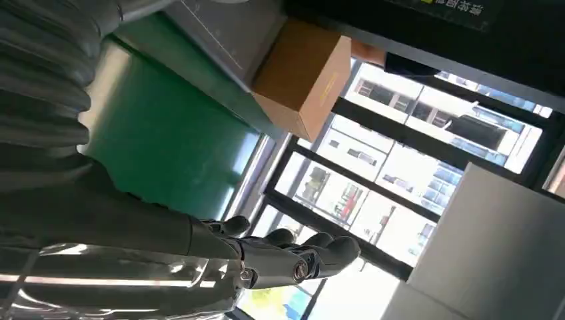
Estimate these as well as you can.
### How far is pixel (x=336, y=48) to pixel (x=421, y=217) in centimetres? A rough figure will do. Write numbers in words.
two hundred forty-seven centimetres

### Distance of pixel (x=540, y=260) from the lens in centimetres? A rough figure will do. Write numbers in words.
two hundred fourteen centimetres

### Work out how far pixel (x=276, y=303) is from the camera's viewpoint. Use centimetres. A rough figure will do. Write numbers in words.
two hundred ninety-three centimetres

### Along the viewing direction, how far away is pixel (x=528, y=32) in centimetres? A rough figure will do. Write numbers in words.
thirty-nine centimetres

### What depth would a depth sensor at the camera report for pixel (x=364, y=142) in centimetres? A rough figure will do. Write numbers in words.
two hundred seventy-five centimetres

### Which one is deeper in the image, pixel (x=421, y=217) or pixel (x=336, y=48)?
pixel (x=421, y=217)

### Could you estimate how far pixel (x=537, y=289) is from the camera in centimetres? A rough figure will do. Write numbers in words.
two hundred twelve centimetres

